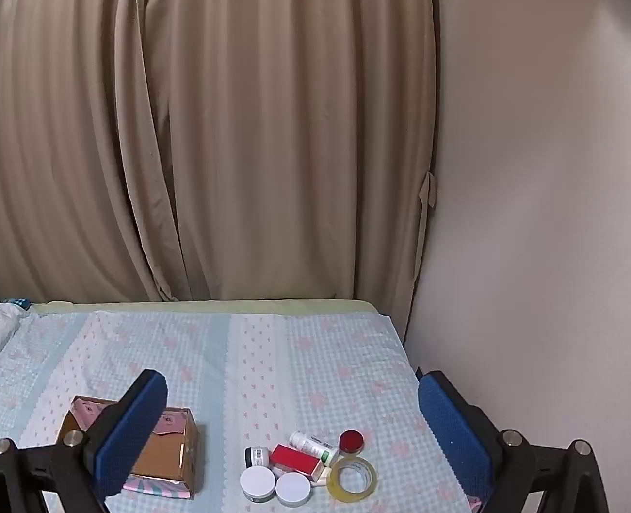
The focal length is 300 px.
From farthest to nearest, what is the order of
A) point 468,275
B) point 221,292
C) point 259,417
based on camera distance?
1. point 221,292
2. point 468,275
3. point 259,417

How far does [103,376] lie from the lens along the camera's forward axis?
0.637m

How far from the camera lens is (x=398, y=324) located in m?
1.095

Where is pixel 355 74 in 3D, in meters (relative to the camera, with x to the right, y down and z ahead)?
(0.123, -0.519, 0.727)

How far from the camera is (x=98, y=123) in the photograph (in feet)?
2.245

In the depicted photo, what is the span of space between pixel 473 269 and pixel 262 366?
2.076 feet

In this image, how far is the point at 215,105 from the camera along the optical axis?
29.86 inches

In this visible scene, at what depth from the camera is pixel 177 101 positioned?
29.01 inches

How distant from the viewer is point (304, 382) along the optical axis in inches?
28.52

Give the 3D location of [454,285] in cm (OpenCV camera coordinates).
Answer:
(41.4, 7.7, 80.6)

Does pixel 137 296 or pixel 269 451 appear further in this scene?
pixel 137 296

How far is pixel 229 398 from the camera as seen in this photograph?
2.150 ft

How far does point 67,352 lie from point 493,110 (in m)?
1.405

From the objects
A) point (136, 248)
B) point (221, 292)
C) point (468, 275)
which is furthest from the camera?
point (221, 292)

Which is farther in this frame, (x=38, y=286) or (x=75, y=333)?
(x=38, y=286)

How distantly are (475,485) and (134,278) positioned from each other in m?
1.199

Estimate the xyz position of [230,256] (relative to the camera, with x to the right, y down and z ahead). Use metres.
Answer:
(-0.284, -0.002, 0.963)

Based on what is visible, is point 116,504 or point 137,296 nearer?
point 116,504

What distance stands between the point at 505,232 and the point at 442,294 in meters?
0.347

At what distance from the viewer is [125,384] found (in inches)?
24.96

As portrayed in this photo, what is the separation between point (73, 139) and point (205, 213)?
0.579 metres

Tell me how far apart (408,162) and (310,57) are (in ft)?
1.430

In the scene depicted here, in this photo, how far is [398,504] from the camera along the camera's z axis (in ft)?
1.400
